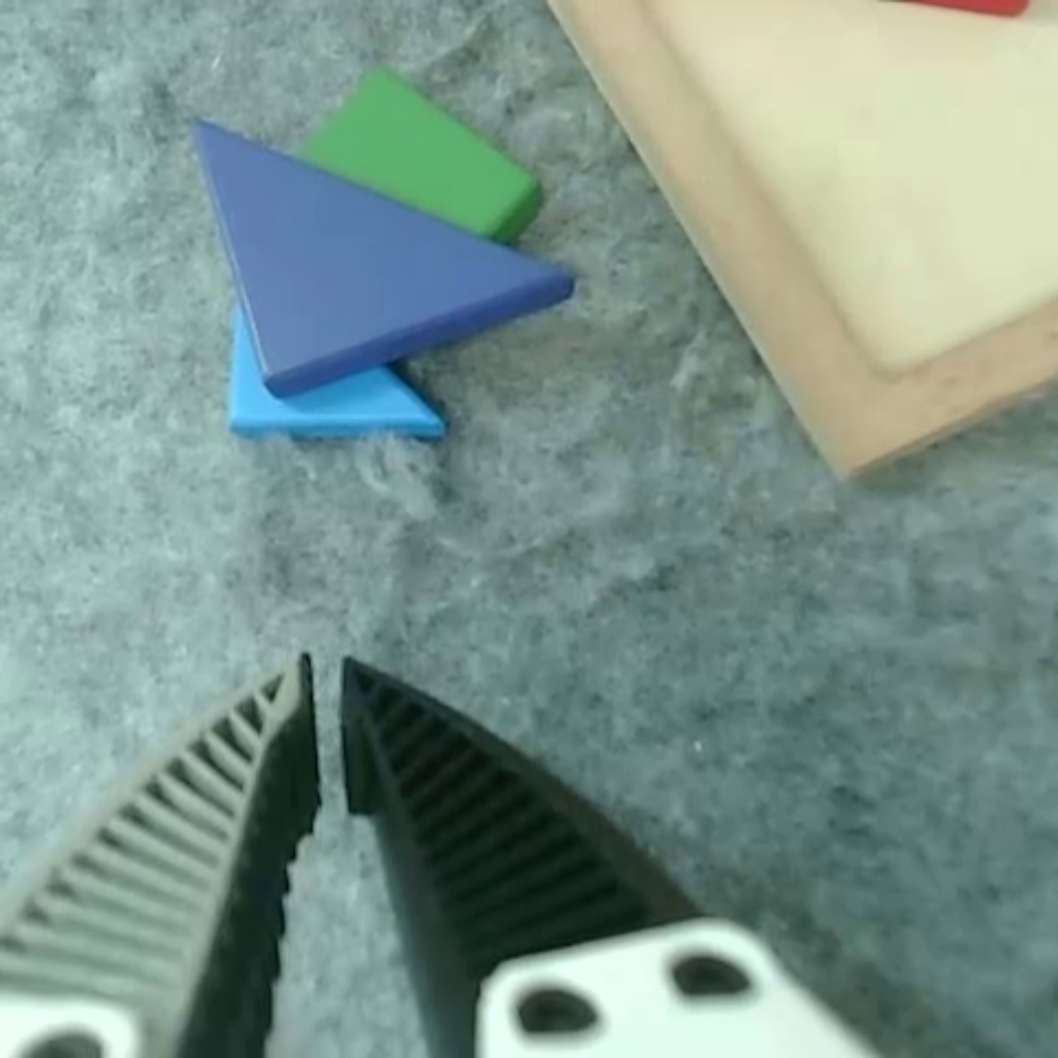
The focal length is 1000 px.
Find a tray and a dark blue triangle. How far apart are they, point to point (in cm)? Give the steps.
Tray: at (792, 309), depth ~ 14.7 cm
Dark blue triangle: at (364, 270), depth ~ 14.2 cm
Gap in the image plane ~ 6.3 cm
Depth gap = 14.7 - 14.2 = 0.5 cm
Straight-line distance = sqrt(gap in the image plane**2 + depth gap**2) = sqrt(6.3**2 + 0.5**2) = 6.3 cm
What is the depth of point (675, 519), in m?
0.15
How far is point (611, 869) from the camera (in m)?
0.09
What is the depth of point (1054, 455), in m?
0.14
